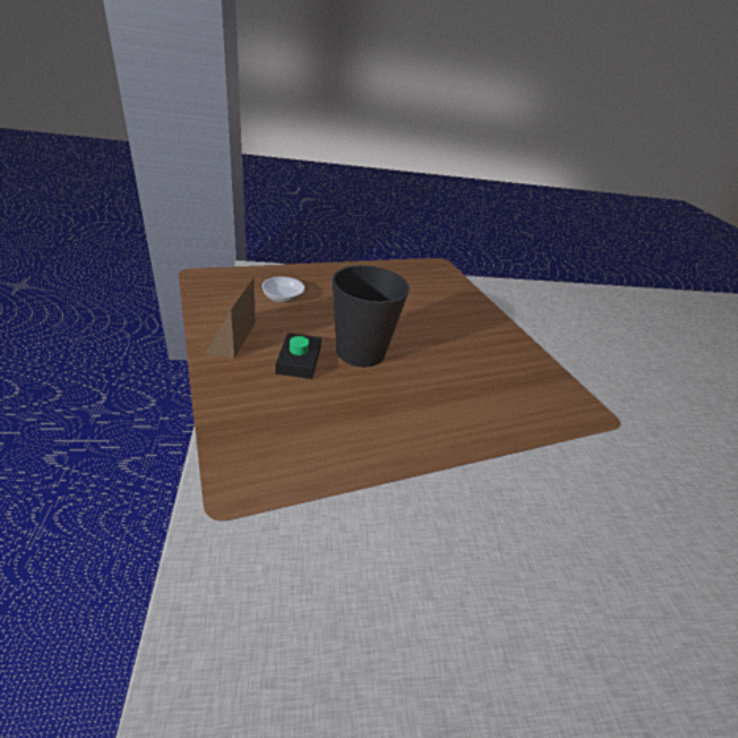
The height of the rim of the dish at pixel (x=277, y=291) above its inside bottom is 11 millimetres.
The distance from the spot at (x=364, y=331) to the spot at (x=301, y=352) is 74 millimetres.
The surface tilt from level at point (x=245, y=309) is 90°.
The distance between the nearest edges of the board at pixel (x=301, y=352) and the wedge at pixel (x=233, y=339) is 48 millimetres.
